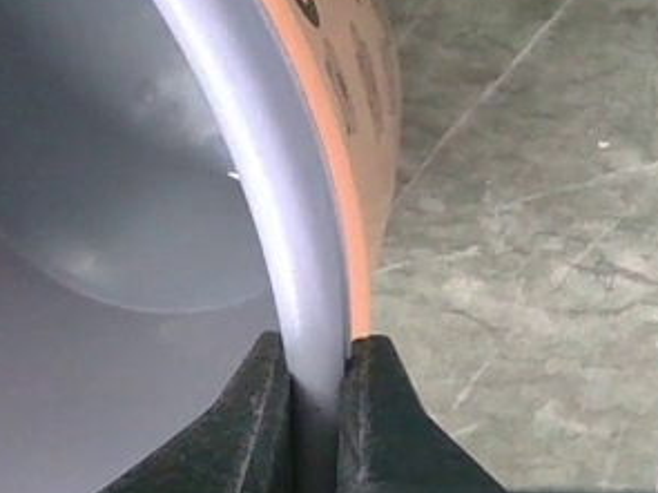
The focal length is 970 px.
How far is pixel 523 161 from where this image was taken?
39.4 centimetres

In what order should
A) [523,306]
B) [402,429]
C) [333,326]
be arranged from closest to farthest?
[402,429] → [333,326] → [523,306]

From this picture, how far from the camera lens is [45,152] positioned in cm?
33.1

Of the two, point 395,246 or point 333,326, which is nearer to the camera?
point 333,326

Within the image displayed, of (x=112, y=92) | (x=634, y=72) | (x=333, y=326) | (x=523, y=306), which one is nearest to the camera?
(x=333, y=326)

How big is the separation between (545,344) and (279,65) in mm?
317

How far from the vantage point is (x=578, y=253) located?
401mm

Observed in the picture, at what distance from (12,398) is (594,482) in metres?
0.261

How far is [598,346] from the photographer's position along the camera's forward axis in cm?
41.1

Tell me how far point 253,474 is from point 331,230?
1.68 inches

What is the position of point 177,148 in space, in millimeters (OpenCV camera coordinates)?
(-50, -33, 324)

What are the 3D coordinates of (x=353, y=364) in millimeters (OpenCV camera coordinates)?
(3, 15, 124)

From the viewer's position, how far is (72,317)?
32.2 centimetres

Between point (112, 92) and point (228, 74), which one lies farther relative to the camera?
point (112, 92)

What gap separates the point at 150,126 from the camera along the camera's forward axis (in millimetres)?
327

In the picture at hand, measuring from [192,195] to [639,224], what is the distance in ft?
0.614

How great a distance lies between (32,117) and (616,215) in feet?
0.753

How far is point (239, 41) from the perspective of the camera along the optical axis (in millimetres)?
116

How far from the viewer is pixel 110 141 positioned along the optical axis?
0.330m

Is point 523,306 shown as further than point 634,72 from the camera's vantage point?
Yes

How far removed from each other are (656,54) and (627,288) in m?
0.097

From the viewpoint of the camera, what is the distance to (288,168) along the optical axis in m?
0.122

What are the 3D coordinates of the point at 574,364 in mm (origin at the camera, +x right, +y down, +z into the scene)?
(106, 51, 415)
